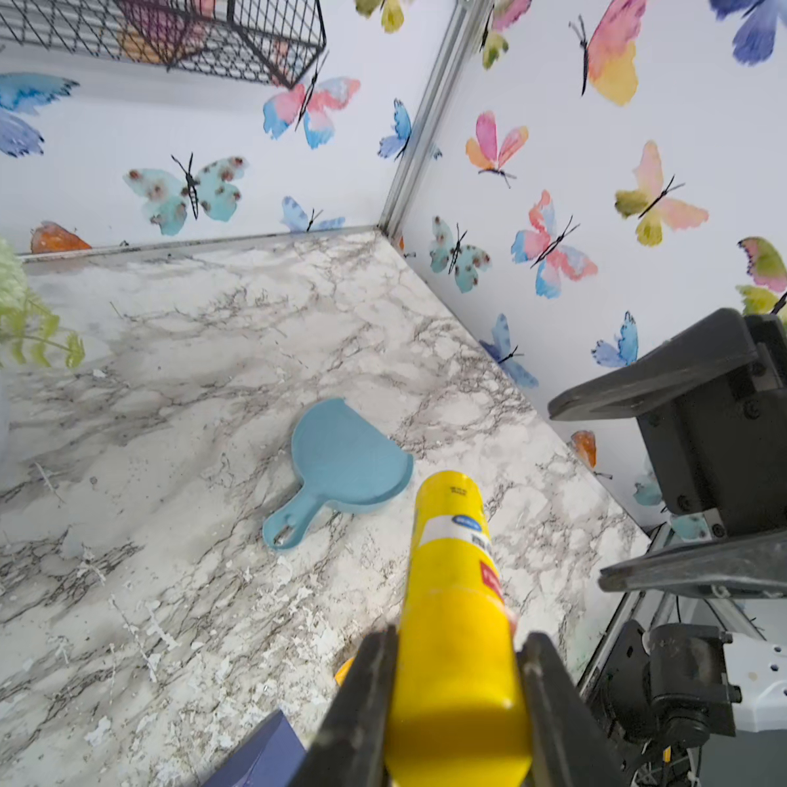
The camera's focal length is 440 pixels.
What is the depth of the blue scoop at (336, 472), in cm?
51.1
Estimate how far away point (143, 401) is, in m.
0.457
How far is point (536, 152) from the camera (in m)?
0.653
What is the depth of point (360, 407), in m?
0.582
